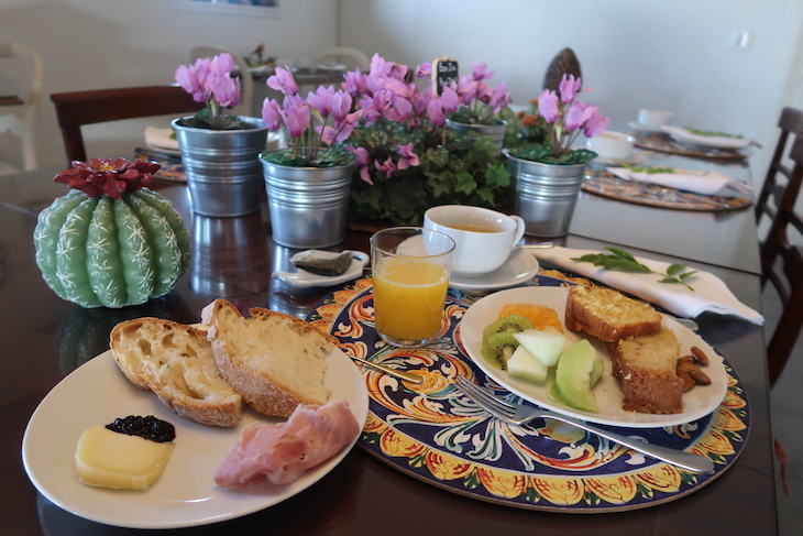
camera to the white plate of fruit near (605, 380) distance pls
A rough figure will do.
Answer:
About 57 centimeters.
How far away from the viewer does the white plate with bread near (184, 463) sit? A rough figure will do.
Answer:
Around 44 centimeters.
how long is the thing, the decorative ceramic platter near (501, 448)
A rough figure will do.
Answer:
About 32 centimeters, I think.
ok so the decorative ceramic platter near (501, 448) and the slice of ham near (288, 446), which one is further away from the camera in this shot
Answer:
That's the decorative ceramic platter.
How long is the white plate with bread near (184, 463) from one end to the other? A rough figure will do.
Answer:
close to 22 centimeters
